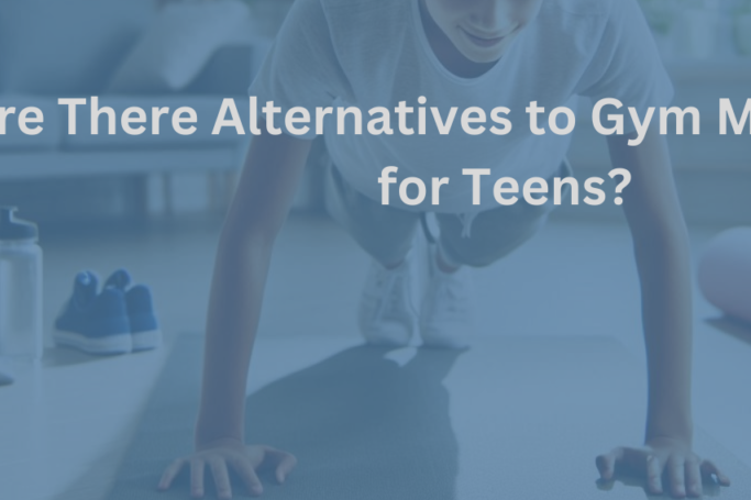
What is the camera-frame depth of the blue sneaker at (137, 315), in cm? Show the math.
Edge pixels: (119, 268), (155, 348)
Real size across the view: about 15.7 cm
Size in pixels = sqrt((155 - 119)^2 + (348 - 268)^2) = 88 px
Focal length: about 1040 px
Distance from the camera = focal length * real size / size in pixels = 1040 * 15.7 / 88 = 185.5 cm
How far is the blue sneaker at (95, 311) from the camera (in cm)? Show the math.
Edge pixels: (89, 270), (89, 353)
Real size across the view: about 14.5 cm
Size in pixels = 353 - 270 = 83 px
Distance from the camera = focal length * real size / size in pixels = 1040 * 14.5 / 83 = 181.7 cm
